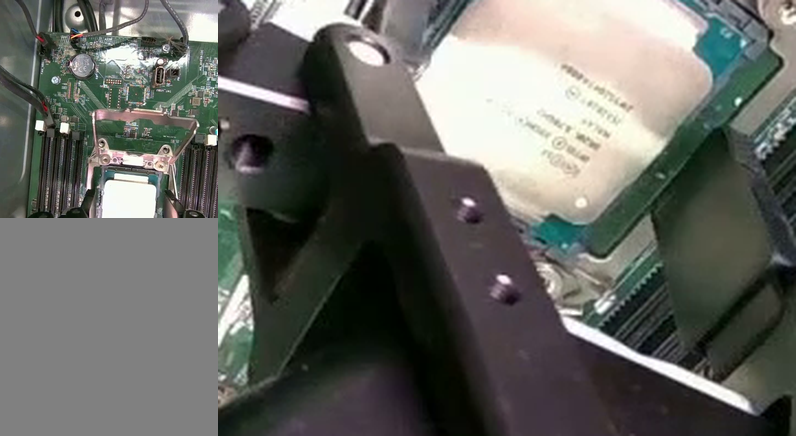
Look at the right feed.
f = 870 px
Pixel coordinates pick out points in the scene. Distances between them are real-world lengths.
- distance from point (607, 111) to point (355, 38): 5.4cm
- lens-to-point (417, 342) distance: 7.9cm
- proximity winner point (607, 111) vs point (247, 338): point (607, 111)
- nearest to cam (point (776, 284)|point (787, 20)): point (776, 284)
- point (787, 20) ↔ point (614, 371) distance: 8.1cm
- nearer to lens (point (614, 371) / point (355, 38)): point (614, 371)
- direct distance point (247, 338)–point (776, 284): 11.3cm
